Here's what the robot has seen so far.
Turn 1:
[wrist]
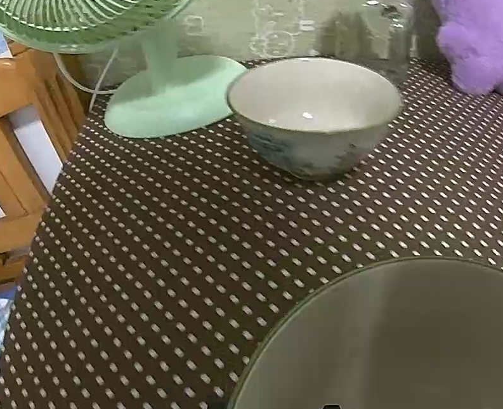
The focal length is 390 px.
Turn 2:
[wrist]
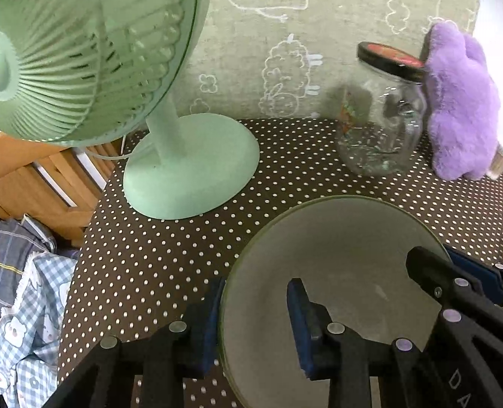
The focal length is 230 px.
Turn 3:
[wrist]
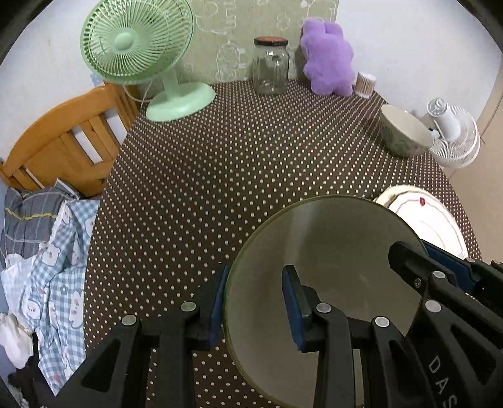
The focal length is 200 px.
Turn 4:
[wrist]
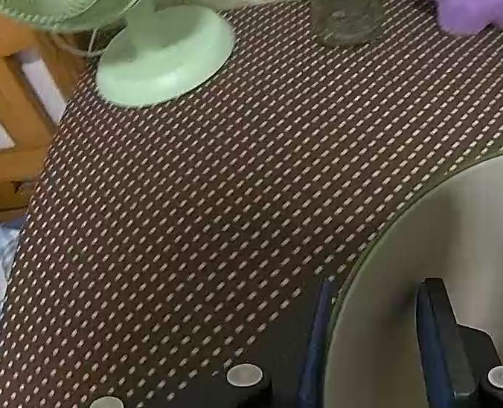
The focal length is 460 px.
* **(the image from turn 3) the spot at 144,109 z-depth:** 17 inches
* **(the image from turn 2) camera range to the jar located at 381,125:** 7 inches
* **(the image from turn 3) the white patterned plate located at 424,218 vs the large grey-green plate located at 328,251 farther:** The white patterned plate
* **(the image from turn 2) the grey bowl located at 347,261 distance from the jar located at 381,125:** 5 inches
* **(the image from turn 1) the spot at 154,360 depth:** 8 inches
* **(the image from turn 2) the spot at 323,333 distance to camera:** 3 inches
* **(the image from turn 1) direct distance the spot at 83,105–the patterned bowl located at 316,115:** 13 inches
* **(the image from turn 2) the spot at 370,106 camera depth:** 7 inches
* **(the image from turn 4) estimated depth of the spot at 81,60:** 23 inches
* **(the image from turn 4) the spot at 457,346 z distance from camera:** 3 inches
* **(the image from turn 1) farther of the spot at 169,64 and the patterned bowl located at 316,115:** The spot at 169,64
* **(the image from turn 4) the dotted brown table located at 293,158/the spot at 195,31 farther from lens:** The spot at 195,31
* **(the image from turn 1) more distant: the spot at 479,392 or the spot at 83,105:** The spot at 83,105
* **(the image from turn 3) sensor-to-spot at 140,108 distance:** 18 inches
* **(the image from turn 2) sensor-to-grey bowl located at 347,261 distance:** 5 inches
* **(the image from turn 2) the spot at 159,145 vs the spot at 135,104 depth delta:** 5 inches
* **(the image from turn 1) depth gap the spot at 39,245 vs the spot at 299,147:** 2 inches
